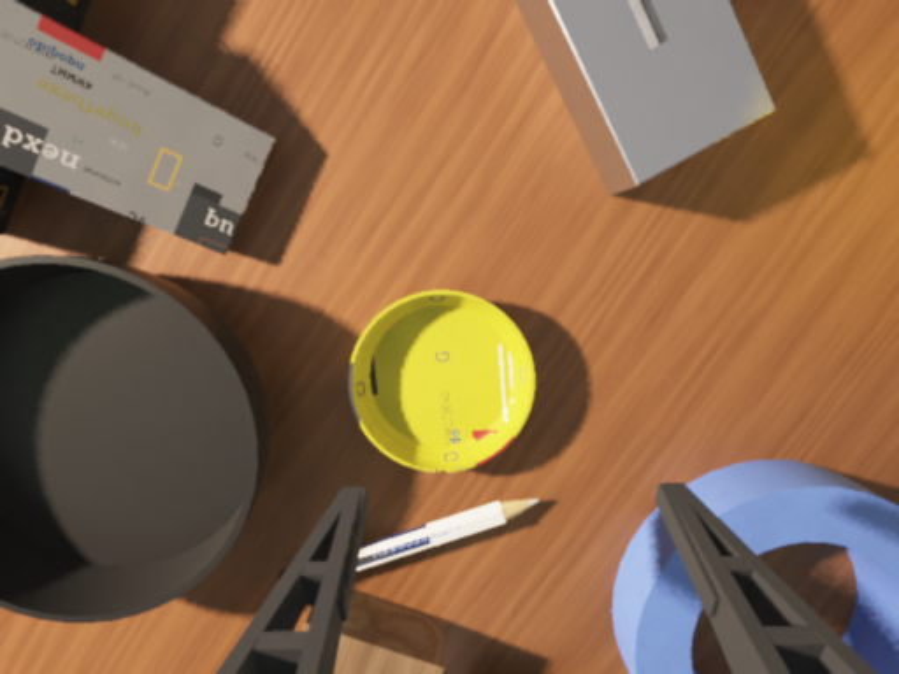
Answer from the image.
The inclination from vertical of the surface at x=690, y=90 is 90 degrees.
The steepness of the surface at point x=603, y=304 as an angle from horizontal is 0 degrees.
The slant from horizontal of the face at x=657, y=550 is 90 degrees.
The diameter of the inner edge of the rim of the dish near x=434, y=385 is 6.0 cm.
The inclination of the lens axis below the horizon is 81 degrees.
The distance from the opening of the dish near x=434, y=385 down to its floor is 1.0 cm.
